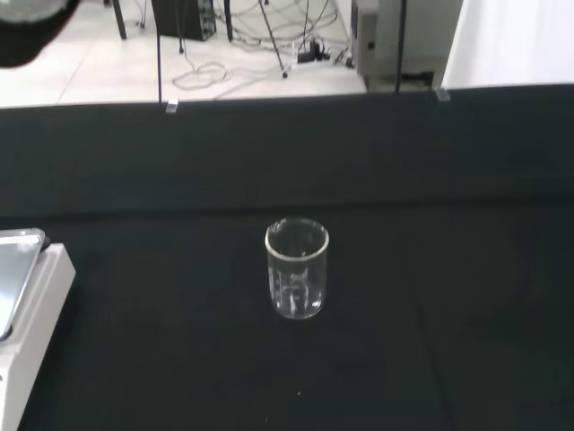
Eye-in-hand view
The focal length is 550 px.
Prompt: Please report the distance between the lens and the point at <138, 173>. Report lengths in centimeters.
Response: ~83.5 cm

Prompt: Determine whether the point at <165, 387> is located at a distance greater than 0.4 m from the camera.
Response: Yes

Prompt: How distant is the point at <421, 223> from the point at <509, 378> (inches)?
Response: ~9.7 in

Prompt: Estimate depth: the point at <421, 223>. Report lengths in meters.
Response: ~0.749 m

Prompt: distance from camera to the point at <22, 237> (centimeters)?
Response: ~63.5 cm

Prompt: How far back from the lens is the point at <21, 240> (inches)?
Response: ~24.8 in

